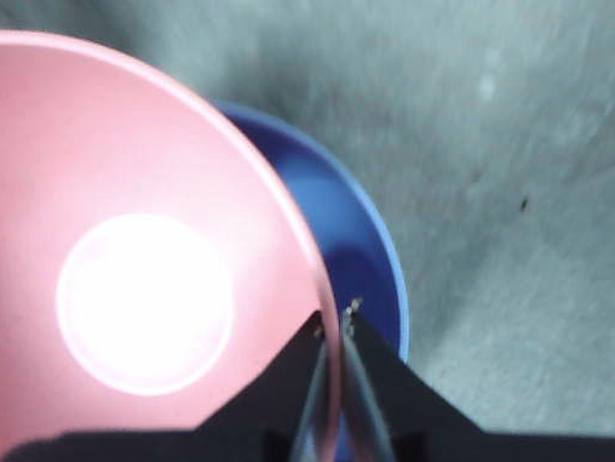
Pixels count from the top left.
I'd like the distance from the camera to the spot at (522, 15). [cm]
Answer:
24.5 cm
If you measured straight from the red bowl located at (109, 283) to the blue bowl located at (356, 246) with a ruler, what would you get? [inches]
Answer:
3.4 in
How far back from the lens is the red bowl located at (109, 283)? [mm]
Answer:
181 mm
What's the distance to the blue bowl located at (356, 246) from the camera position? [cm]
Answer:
20.7 cm
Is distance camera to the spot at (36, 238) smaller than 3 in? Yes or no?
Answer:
no
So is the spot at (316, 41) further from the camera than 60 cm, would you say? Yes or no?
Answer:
no
